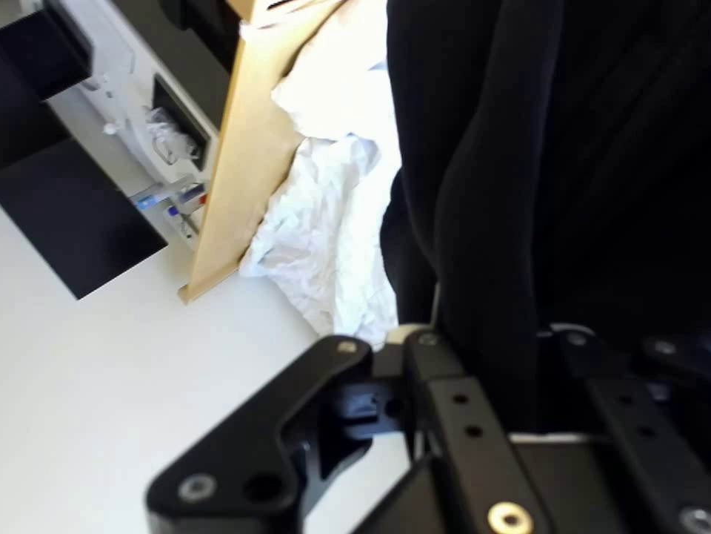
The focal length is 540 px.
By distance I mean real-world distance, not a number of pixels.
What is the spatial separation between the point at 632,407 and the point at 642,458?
15mm

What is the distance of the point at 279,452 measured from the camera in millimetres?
93

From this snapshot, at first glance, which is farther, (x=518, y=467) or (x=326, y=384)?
(x=326, y=384)

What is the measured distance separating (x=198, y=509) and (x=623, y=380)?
3.13 inches

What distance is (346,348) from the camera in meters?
0.122

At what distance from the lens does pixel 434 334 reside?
0.132 m

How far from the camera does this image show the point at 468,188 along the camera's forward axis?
0.421ft

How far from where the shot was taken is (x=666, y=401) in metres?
0.116

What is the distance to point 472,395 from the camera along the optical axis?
0.324 feet

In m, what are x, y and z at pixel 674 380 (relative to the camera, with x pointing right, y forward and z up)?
(0.069, 0.116, -0.025)

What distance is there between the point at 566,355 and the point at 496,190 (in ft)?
0.137

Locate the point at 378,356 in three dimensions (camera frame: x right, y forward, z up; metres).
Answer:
(0.006, 0.128, -0.021)

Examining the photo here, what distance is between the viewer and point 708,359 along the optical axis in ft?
0.377

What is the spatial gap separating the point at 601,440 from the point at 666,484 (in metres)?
0.022

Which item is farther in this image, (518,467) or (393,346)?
(393,346)

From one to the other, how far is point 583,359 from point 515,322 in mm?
17

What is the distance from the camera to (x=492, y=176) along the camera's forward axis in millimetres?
126

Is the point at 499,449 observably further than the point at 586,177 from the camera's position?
No

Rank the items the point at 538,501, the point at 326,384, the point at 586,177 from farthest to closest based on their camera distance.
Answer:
the point at 586,177
the point at 326,384
the point at 538,501

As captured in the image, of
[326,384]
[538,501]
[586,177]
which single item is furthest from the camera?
[586,177]

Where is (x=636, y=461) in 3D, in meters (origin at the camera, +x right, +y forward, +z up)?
(0.042, 0.080, -0.029)

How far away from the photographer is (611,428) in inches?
3.61
